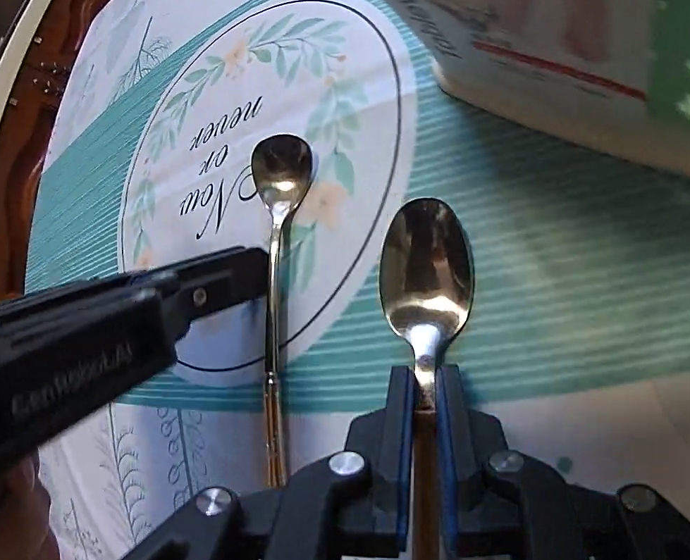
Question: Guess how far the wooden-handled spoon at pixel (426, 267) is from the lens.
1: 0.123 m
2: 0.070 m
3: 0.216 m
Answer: 1

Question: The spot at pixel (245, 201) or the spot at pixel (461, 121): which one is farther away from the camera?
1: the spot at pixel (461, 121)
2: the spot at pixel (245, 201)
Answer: 2

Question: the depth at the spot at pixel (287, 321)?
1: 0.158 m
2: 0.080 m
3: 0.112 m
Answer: 1

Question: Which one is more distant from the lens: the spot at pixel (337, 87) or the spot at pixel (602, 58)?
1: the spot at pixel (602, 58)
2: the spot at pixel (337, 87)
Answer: 2

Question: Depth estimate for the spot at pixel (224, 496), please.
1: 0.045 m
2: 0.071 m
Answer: 2

